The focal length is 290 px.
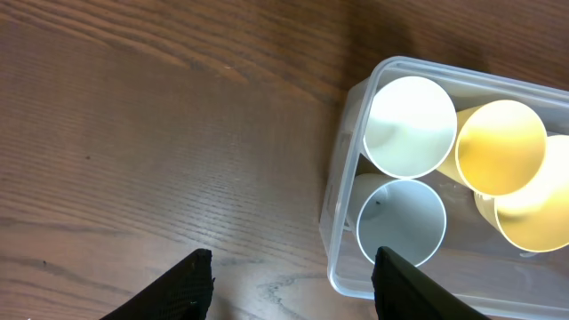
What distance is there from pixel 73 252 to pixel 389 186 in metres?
0.342

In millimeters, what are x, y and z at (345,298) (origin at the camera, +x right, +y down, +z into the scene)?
(69, 161, 337)

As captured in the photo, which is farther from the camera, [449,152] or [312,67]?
[312,67]

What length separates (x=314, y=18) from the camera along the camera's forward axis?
288 mm

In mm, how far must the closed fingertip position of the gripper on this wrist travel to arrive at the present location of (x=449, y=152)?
188

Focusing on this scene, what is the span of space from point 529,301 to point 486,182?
23.9cm

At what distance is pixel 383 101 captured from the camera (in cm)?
25.5

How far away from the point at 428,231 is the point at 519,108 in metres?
0.123

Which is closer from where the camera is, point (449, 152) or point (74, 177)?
point (449, 152)

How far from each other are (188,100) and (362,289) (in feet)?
0.776

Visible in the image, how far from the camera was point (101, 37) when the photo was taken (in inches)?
10.77

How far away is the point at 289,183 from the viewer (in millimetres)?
311

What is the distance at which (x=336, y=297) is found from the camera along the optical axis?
33.5 cm

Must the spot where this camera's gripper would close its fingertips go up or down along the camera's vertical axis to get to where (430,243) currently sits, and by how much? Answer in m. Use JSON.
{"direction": "down", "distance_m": 0.036}

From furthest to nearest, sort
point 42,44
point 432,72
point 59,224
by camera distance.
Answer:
point 59,224 → point 42,44 → point 432,72

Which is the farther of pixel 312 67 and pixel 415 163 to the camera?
pixel 312 67

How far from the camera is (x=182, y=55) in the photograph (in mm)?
283

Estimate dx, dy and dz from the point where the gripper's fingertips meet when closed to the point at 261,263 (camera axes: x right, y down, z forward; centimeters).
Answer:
(-2.7, 8.1, 22.6)

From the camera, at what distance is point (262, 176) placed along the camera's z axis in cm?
30.7

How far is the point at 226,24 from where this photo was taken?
28.2 centimetres

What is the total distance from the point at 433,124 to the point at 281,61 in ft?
0.506

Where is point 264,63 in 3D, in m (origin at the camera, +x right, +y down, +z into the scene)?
(-0.022, -0.098, 0.291)

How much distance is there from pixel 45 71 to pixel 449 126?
1.203 ft

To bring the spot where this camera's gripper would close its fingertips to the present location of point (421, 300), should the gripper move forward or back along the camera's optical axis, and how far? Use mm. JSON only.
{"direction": "back", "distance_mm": 33}

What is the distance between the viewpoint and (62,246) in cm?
29.9

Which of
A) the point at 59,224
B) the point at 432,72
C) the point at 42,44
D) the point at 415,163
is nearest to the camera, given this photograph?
the point at 432,72

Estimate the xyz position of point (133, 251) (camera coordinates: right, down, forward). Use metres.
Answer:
(-0.163, 0.097, 0.306)
